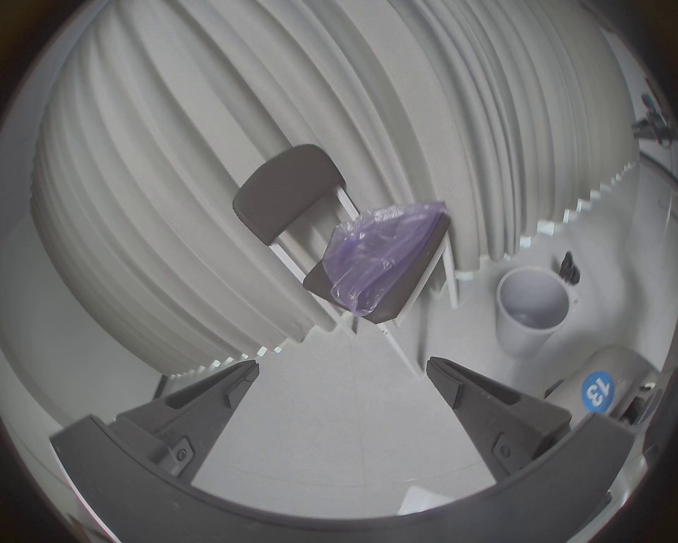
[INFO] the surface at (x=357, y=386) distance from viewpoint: 68.0 cm
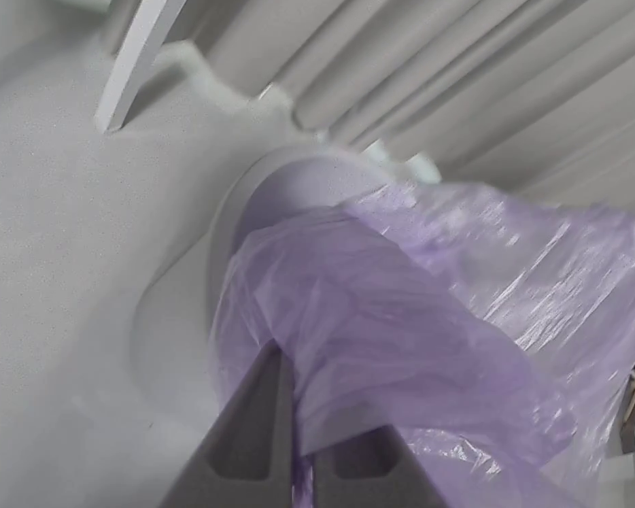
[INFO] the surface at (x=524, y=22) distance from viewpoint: 37.3 cm
